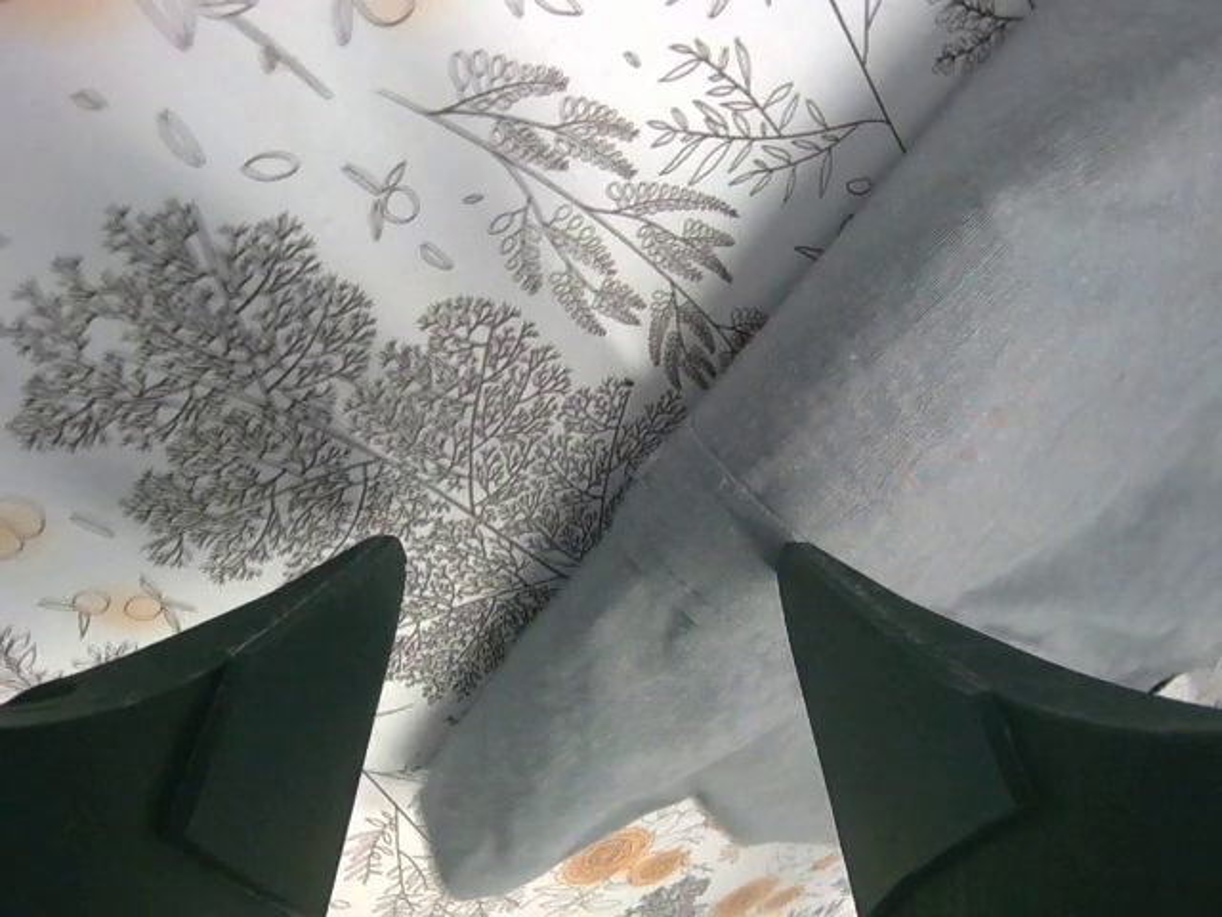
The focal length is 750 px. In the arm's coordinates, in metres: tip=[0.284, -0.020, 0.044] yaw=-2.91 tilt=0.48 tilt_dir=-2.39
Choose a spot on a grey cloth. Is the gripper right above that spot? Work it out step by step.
Grey cloth: at (978, 405)
Going straight down, the gripper lands at: (540, 477)
Offset right in the image ~ 0.085 m
Offset up in the image ~ 0.020 m
Image right, in the arm's axes = (cos(yaw), sin(yaw)) = (cos(-2.91), sin(-2.91)) = (-0.973, -0.230)
Image up, in the arm's axes = (-sin(yaw), cos(yaw)) = (0.230, -0.973)
Move = offset right * image right + offset up * image up = 0.085 * (-0.973, -0.230) + 0.020 * (0.230, -0.973) = (-0.078, -0.039) m
Target = tip + move = (0.284, -0.020) + (-0.078, -0.039) = (0.206, -0.059) m
Length of the move = sqrt((-0.078)**2 + (-0.039)**2) = 0.087 m
Lined up (within 0.02 m)? 0.087 >= 0.02, so no
